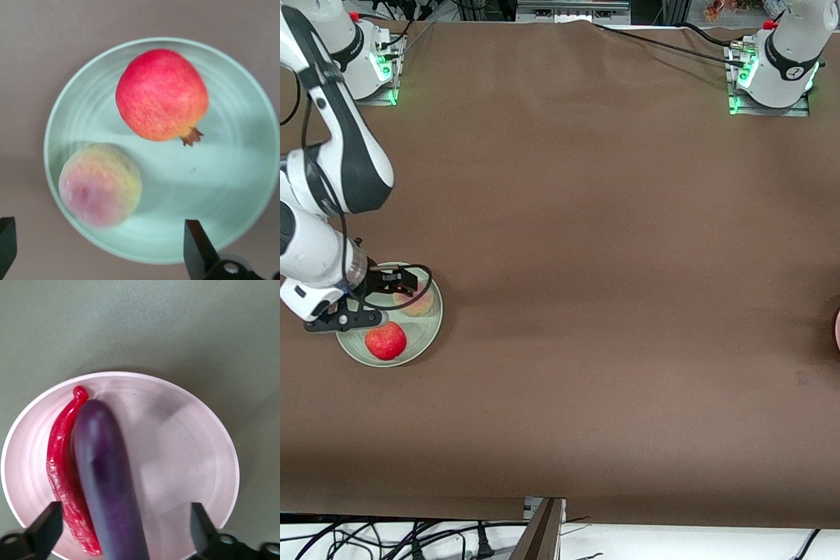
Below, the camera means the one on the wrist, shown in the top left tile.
How far across, left or right, is the pale green plate @ 239,187 from the jaws in inches? right 5.2
How far past the fingertips, in the pointing direction, is the pale green plate @ 239,187 in inches? 4.9
